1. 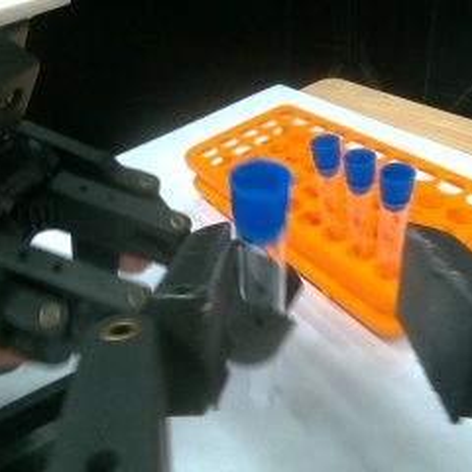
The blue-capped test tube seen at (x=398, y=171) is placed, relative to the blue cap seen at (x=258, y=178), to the right in this shot.
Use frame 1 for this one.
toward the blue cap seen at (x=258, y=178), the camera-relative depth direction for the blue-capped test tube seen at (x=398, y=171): closer
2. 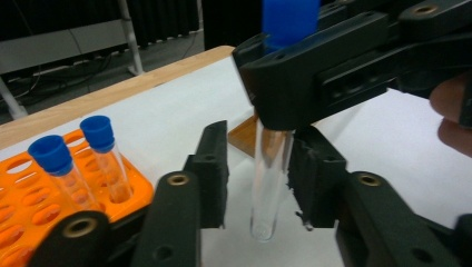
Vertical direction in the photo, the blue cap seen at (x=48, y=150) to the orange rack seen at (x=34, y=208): down.
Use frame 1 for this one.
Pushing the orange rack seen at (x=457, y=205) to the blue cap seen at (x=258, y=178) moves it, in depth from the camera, closer
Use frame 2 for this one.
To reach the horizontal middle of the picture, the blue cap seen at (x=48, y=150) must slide right.
